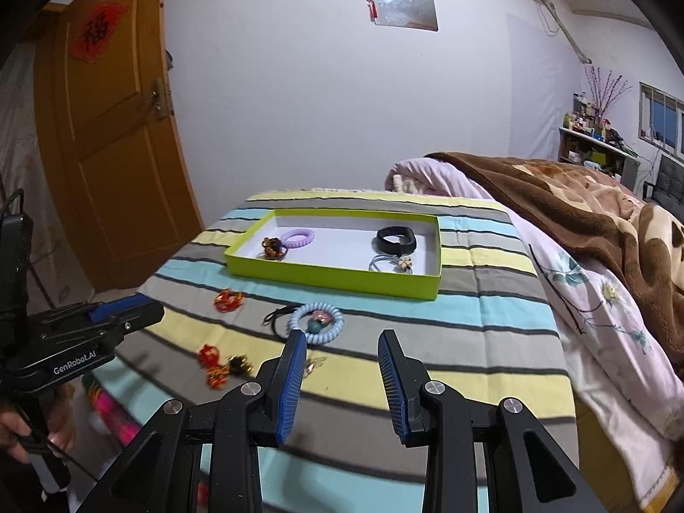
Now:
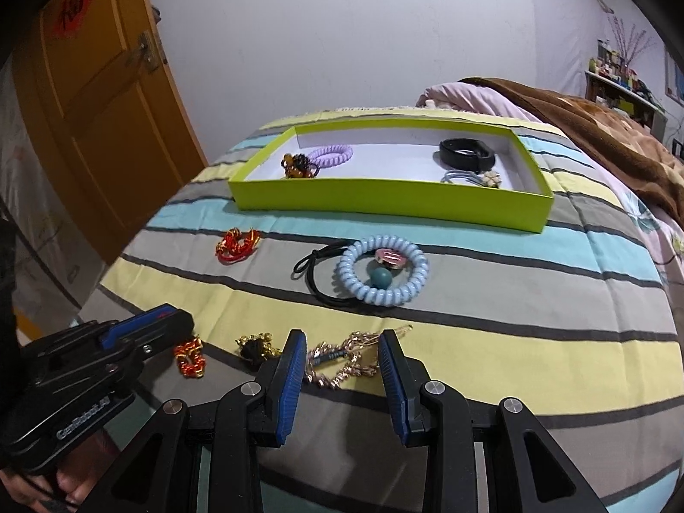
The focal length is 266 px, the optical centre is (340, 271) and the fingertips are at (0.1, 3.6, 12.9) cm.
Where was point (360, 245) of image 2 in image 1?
[304, 307]
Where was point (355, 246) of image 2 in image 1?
[301, 308]
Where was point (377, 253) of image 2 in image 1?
[314, 313]
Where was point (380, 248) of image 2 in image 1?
[316, 310]
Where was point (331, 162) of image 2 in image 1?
[297, 244]
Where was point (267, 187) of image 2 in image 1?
[251, 263]
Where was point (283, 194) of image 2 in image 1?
[261, 269]
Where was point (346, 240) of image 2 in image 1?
[298, 303]
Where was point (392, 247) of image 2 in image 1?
[323, 309]
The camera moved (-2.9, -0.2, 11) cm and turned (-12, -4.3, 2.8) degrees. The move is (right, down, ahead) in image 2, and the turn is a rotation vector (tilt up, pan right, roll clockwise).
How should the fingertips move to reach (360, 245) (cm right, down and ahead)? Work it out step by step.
Same point in image 1: (304, 307)
Lens distortion: small
Corrected for the turn = (304, 307) rotated by (12, 4.3, -2.8) degrees = (325, 252)
Disparity in x = 325 − 360 = -35 px
Pixels from centre = 325 − 340 = -15 px
Depth = (focal length × move right − pixels from centre × move ahead) / disparity = (266 × (-2.9) − (-15) × 11) / (-35) = (-771.4 − (-165)) / (-35) = -606.4 / (-35) = 17.3 cm
Right of the camera = (x − centre x) × depth / focal length = (360 − 340) × 17.3 / 266 = 1.3 cm
Down from the camera = (y − centre y) × depth / focal length = (245 − 271) × 17.3 / 266 = -1.7 cm
From the fingertips = (right, down, depth) − fingertips = (1.3, -1.7, 17.3) − (0.1, 3.6, 12.9) = (1.2, -5.3, 4.4) cm
Between the fingers? no
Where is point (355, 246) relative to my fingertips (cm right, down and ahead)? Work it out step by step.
Same point in image 1: (301, 308)
Lens distortion: small
Corrected for the turn = (301, 308) rotated by (12, 4.3, -2.8) degrees = (322, 253)
Disparity in x = 322 − 355 = -33 px
Pixels from centre = 322 − 340 = -18 px
Depth = (focal length × move right − pixels from centre × move ahead) / disparity = (266 × (-2.9) − (-18) × 11) / (-33) = (-771.4 − (-198)) / (-33) = -573.4 / (-33) = 17.4 cm
Right of the camera = (x − centre x) × depth / focal length = (355 − 340) × 17.4 / 266 = 1.0 cm
Down from the camera = (y − centre y) × depth / focal length = (246 − 271) × 17.4 / 266 = -1.6 cm
From the fingertips = (right, down, depth) − fingertips = (1.0, -1.6, 17.4) − (0.1, 3.6, 12.9) = (0.9, -5.2, 4.5) cm
Between the fingers? no
